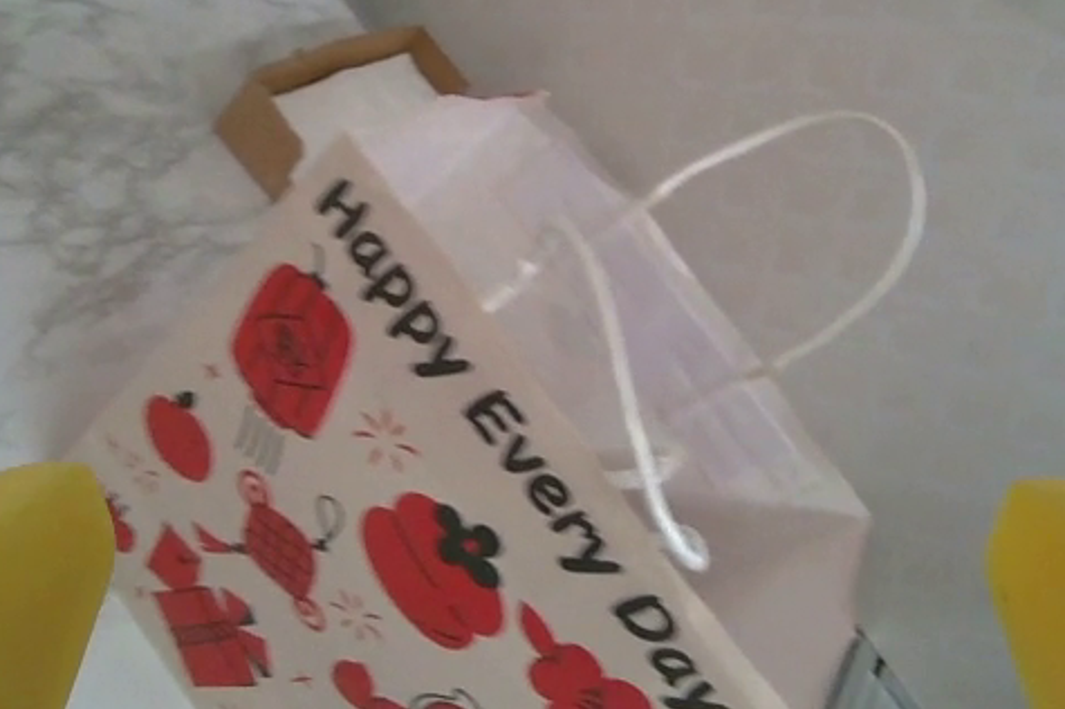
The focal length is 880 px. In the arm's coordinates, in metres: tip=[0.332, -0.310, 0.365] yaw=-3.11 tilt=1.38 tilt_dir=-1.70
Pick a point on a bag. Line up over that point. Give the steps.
Bag: pixel (478, 537)
Going straight down, the gripper lands: below the picture
Error right in the picture: about 0.086 m
Error up in the picture: about 0.084 m
Picture right, in the arm's axes = (cos(yaw), sin(yaw)) = (cos(-3.11), sin(-3.11)) = (-1.000, -0.032)
Picture up, in the arm's axes = (-sin(yaw), cos(yaw)) = (0.032, -1.000)
Move = error right * picture right + error up * picture up = 0.086 * (-1.000, -0.032) + 0.084 * (0.032, -1.000) = (-0.083, -0.087) m
Target = tip + move = (0.332, -0.310) + (-0.083, -0.087) = (0.249, -0.397) m
Distance to move = sqrt((-0.083)^2 + (-0.087)^2) = 0.120 m
Lined up before the move (within 0.02 m)? 0.120 >= 0.02, so no
